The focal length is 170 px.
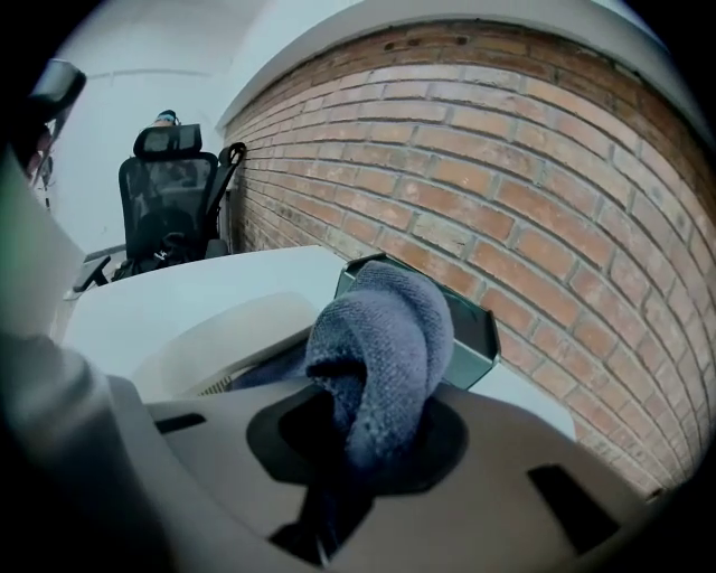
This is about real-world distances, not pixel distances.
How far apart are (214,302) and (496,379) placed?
0.486m

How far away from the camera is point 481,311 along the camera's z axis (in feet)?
0.880

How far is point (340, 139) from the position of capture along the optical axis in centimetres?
38.2

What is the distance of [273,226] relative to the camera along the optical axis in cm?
71.5

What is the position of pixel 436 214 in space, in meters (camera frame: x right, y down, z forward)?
(0.144, -0.135, 0.294)

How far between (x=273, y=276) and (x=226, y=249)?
460mm

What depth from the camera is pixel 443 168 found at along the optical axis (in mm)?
262

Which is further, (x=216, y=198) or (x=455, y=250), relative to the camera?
(x=216, y=198)

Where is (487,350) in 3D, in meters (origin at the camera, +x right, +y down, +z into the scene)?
(0.161, 0.084, 0.179)

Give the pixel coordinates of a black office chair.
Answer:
(168, 190)

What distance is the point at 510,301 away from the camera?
0.244m

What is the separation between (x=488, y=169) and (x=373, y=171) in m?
0.243

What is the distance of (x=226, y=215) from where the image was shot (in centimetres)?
130.5

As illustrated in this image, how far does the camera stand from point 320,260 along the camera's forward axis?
43.7cm

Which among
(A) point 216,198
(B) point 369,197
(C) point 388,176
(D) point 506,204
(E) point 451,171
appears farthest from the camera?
(A) point 216,198

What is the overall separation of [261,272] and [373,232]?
0.863 feet

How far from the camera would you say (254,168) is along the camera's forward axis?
0.771 metres

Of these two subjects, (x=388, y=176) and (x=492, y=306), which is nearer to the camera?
(x=492, y=306)
